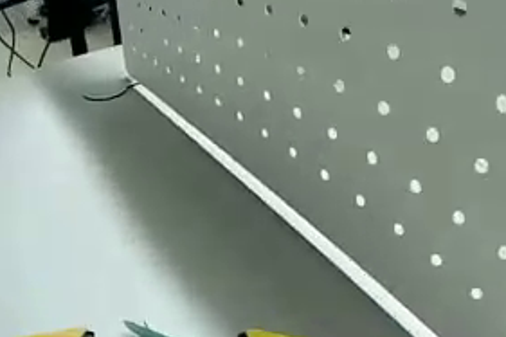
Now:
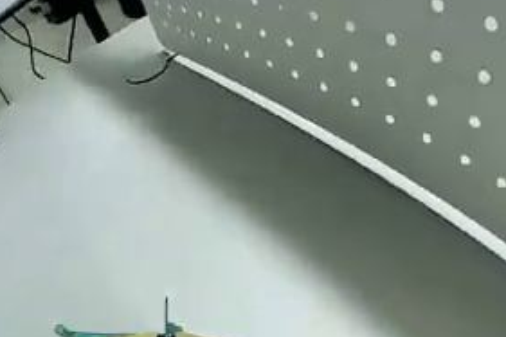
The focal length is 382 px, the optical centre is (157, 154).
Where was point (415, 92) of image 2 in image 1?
[356, 148]
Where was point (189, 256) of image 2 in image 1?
[82, 271]
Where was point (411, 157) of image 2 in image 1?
[340, 220]
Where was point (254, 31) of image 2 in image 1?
[210, 65]
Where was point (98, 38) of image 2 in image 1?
[73, 55]
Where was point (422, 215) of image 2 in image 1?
[341, 286]
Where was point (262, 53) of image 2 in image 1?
[213, 89]
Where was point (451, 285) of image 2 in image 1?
out of view
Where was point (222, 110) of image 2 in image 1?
[163, 143]
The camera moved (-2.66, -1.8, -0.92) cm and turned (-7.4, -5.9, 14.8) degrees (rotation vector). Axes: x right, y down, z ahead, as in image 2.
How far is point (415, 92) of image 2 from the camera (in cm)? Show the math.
In image 1: (356, 148)
Lens distortion: too large to triangulate
Depth by eye ≈ 16.0 cm
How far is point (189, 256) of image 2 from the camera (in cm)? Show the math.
In image 1: (82, 271)
Lens distortion: too large to triangulate
Depth by eye ≈ 23.5 cm
